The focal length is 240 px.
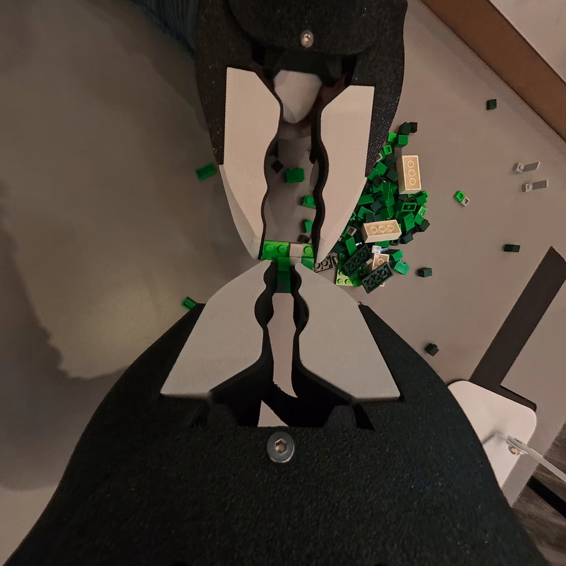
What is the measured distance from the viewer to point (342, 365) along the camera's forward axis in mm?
71

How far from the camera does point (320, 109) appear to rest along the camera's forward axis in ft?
0.39

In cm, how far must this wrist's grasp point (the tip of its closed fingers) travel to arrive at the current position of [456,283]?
23.0

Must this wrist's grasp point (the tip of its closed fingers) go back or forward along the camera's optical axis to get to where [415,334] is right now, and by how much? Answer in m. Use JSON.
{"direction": "forward", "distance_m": 0.125}

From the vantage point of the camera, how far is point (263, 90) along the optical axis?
112 mm

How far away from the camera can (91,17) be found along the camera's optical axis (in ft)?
0.57

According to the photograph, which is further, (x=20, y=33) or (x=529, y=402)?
(x=529, y=402)

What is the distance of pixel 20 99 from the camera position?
0.17 m

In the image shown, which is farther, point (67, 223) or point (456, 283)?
point (456, 283)

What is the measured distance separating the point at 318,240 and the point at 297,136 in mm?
89

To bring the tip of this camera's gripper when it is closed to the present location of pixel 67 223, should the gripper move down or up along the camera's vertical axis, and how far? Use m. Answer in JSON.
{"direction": "up", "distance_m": 0.039}

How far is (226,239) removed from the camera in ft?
0.71

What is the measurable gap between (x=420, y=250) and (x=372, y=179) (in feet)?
0.32

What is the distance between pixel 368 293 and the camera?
0.820 ft

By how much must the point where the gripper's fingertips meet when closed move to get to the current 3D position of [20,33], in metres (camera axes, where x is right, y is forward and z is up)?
(-0.186, 0.025, 0.167)

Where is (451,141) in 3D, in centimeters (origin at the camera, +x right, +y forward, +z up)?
(16.9, 23.8, 14.2)

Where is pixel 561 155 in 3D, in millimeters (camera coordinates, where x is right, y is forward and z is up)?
(308, 263, 141)

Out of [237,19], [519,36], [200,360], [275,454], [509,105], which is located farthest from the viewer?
[509,105]

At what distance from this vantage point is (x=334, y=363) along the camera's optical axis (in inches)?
2.81

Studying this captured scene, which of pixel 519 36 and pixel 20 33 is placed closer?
pixel 20 33

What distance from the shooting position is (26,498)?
0.22m

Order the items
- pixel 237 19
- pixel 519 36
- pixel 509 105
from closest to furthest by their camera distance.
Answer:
pixel 237 19 → pixel 519 36 → pixel 509 105

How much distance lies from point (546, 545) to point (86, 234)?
2771 millimetres

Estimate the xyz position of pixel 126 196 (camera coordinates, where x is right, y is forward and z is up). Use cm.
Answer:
(-13.0, 19.6, 7.1)

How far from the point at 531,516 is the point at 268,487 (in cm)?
241.9

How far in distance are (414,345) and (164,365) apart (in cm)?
27.5

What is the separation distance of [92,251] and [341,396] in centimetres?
22.8
